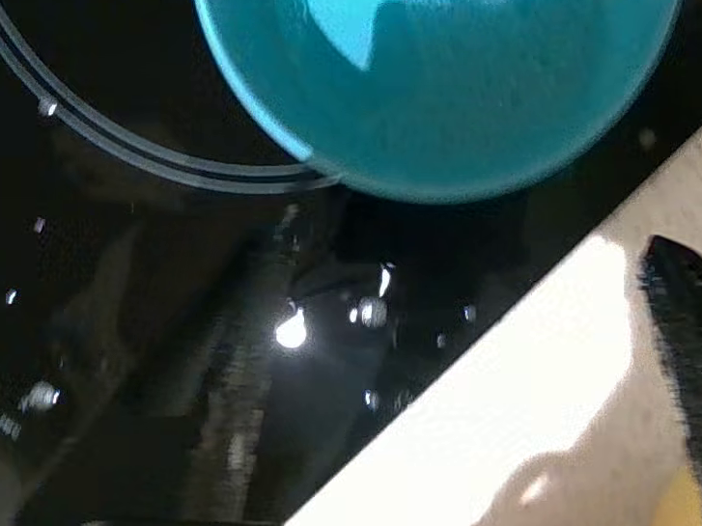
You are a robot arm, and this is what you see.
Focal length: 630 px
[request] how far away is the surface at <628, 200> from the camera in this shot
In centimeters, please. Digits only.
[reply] 20.3
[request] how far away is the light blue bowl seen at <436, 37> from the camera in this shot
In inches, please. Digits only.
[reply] 7.6
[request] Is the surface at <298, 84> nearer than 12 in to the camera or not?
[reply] Yes
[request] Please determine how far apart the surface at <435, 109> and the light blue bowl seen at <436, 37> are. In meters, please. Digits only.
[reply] 0.022
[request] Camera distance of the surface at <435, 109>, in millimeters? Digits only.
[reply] 197
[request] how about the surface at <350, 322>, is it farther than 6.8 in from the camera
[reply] Yes
